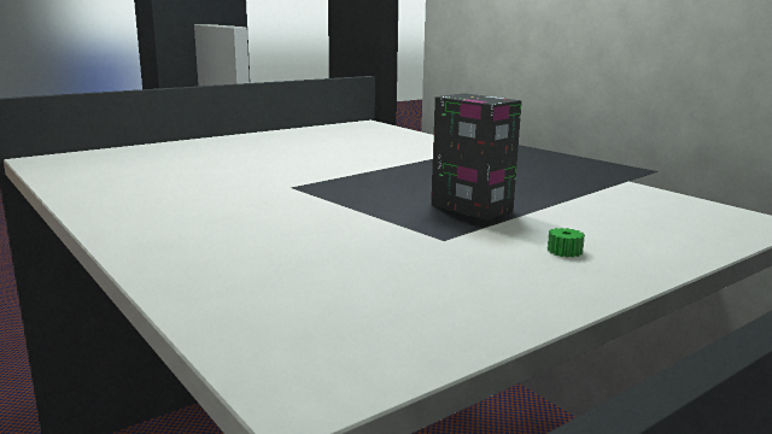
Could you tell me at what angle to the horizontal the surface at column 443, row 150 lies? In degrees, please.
90°
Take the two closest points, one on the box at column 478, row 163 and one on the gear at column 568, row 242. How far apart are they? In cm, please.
11.4 cm
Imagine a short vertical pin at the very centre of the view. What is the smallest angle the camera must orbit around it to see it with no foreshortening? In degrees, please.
18°
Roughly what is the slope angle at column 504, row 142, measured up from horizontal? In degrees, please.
90°
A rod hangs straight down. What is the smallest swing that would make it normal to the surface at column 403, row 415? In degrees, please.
90°
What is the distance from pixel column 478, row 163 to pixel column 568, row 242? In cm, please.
17.7 cm
